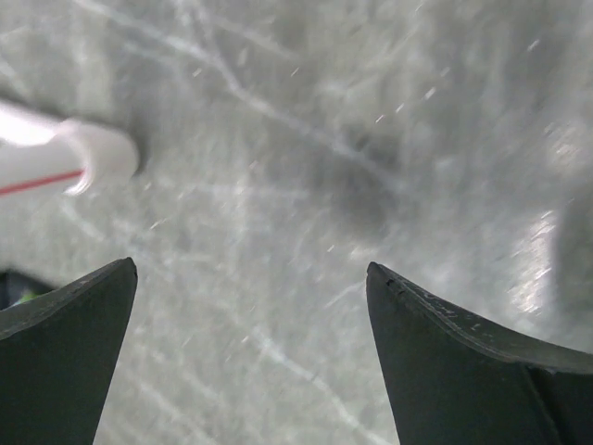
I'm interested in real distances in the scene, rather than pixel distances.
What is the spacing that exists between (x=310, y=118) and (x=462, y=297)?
0.409ft

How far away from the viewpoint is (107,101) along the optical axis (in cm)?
24.5

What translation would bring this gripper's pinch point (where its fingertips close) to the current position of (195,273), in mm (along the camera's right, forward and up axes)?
(-50, 113, -16)

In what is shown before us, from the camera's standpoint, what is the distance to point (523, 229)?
202 mm

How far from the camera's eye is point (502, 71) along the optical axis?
187 mm

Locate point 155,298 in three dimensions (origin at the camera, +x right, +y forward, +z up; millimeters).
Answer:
(-100, 276, -54)

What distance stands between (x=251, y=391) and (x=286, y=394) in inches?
1.02

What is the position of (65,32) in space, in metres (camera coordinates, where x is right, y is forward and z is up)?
(-0.146, 0.241, 0.120)

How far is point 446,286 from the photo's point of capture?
8.65 inches

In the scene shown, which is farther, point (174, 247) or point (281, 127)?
point (174, 247)

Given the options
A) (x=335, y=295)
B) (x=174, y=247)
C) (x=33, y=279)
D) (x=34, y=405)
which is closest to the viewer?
(x=34, y=405)

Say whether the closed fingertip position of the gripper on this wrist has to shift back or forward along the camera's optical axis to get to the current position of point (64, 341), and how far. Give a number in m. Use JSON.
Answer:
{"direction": "back", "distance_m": 0.055}

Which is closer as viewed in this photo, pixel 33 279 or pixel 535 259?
pixel 535 259

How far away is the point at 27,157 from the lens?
17.4 cm

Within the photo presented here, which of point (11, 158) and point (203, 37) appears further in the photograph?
point (203, 37)

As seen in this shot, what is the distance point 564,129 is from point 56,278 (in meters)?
0.339

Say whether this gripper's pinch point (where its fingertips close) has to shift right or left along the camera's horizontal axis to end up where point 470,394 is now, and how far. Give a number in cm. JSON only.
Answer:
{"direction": "right", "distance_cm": 5.0}

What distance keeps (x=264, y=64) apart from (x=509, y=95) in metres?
0.119

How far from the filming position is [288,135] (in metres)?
0.221

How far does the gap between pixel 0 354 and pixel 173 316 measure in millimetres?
213

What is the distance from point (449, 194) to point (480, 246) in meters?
0.031

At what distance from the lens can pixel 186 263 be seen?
26.1cm

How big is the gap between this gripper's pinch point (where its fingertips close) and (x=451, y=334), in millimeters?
81

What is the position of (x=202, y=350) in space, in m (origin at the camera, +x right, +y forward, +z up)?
(-0.067, 0.277, -0.091)

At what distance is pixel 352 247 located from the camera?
0.228 meters

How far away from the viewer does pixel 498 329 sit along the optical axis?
3.54 inches

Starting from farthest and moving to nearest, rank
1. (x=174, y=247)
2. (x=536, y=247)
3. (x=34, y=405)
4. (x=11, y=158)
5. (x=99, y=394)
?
(x=174, y=247) > (x=536, y=247) > (x=11, y=158) > (x=99, y=394) > (x=34, y=405)
